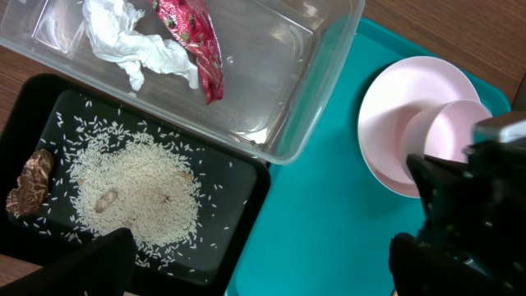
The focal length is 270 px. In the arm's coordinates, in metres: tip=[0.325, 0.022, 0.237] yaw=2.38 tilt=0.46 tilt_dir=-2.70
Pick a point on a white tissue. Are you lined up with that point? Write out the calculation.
White tissue: pixel (128, 48)
Where the gripper would land: (230, 169)
Gap right in the picture ≈ -0.106 m
Gap up in the picture ≈ 0.128 m
Picture right, in the arm's axes = (cos(yaw), sin(yaw)) = (cos(2.38), sin(2.38)) = (-0.724, 0.690)
Picture up, in the arm's axes = (-sin(yaw), cos(yaw)) = (-0.690, -0.724)
Move = gap right × picture right + gap up × picture up = -0.106 × (-0.724, 0.690) + 0.128 × (-0.690, -0.724) = (-0.012, -0.166) m
Goal = tip + move = (0.325, 0.022) + (-0.012, -0.166) = (0.313, -0.144) m
Distance to move = √((-0.012)² + (-0.166)²) = 0.166 m
Lined up (within 0.02 m)? 0.166 ≥ 0.02, so no
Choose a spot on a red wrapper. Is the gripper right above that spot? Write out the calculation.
Red wrapper: pixel (183, 13)
Where the gripper would land: (230, 169)
Gap right in the picture ≈ -0.052 m
Gap up in the picture ≈ 0.170 m
Picture right, in the arm's axes = (cos(yaw), sin(yaw)) = (cos(2.38), sin(2.38)) = (-0.724, 0.690)
Picture up, in the arm's axes = (-sin(yaw), cos(yaw)) = (-0.690, -0.724)
Move = gap right × picture right + gap up × picture up = -0.052 × (-0.724, 0.690) + 0.170 × (-0.690, -0.724) = (-0.080, -0.159) m
Goal = tip + move = (0.325, 0.022) + (-0.080, -0.159) = (0.245, -0.137) m
Distance to move = √((-0.080)² + (-0.159)²) = 0.178 m
Lined up (within 0.02 m)? 0.178 ≥ 0.02, so no
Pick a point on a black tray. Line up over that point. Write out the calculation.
Black tray: pixel (50, 94)
Where the gripper would land: (230, 169)
Gap right in the picture ≈ -0.198 m
Gap up in the picture ≈ 0.085 m
Picture right, in the arm's axes = (cos(yaw), sin(yaw)) = (cos(2.38), sin(2.38)) = (-0.724, 0.690)
Picture up, in the arm's axes = (-sin(yaw), cos(yaw)) = (-0.690, -0.724)
Move = gap right × picture right + gap up × picture up = -0.198 × (-0.724, 0.690) + 0.085 × (-0.690, -0.724) = (0.085, -0.198) m
Goal = tip + move = (0.325, 0.022) + (0.085, -0.198) = (0.410, -0.176) m
Distance to move = √(0.085² + (-0.198)²) = 0.215 m
Lined up to begin with (within 0.02 m)? 0.215 ≥ 0.02, so no
